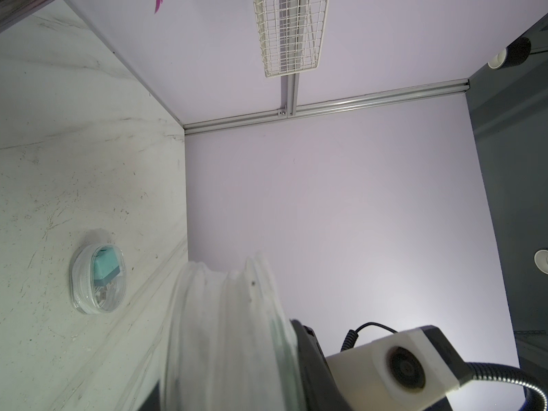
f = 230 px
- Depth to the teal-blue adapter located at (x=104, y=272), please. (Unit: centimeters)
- About 34.0 centimeters
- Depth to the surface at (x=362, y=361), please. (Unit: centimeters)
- About 16.8 centimeters
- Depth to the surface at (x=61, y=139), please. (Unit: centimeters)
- About 31.3 centimeters
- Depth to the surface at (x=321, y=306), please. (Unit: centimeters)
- About 78.1 centimeters
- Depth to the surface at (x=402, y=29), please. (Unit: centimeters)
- About 56.2 centimeters
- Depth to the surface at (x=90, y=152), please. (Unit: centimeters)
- About 36.8 centimeters
